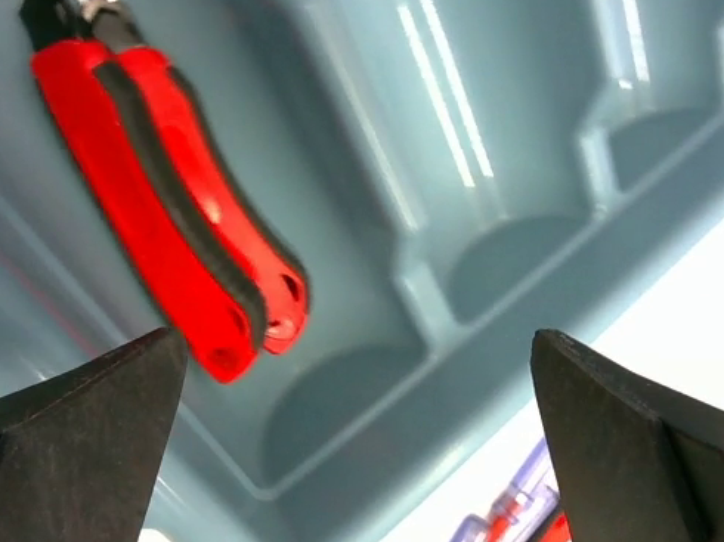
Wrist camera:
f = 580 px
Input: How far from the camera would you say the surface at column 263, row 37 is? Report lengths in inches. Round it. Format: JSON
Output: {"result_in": 8}
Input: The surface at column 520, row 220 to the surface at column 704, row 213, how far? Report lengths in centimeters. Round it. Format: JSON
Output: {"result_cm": 9}
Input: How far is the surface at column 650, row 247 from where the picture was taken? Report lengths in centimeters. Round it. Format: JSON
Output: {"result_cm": 28}
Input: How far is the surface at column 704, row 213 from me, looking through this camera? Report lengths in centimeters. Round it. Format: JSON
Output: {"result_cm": 29}
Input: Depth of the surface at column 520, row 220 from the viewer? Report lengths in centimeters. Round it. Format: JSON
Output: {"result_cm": 33}
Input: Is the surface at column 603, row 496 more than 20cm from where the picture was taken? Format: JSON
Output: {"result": false}
